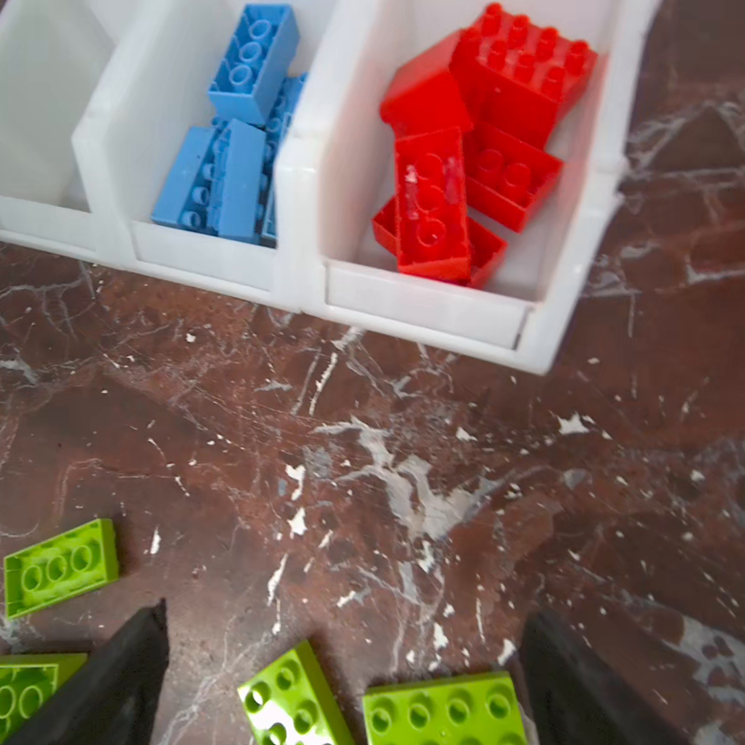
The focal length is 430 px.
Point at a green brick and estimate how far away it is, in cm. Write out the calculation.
Location: (63, 567)
Edge pixels: (48, 540), (70, 597)
Span in pixels = √((70 − 48)² + (597 − 540)²) = 61 px
Real span ≈ 3.2 cm
Distance = focal length × real span ÷ span in pixels = 430 × 3.2 ÷ 61 = 22.6 cm
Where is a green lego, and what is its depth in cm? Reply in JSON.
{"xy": [0, 689], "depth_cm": 21.6}
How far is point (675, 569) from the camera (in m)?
0.181
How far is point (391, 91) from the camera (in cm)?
21.5
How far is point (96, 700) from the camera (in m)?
0.068
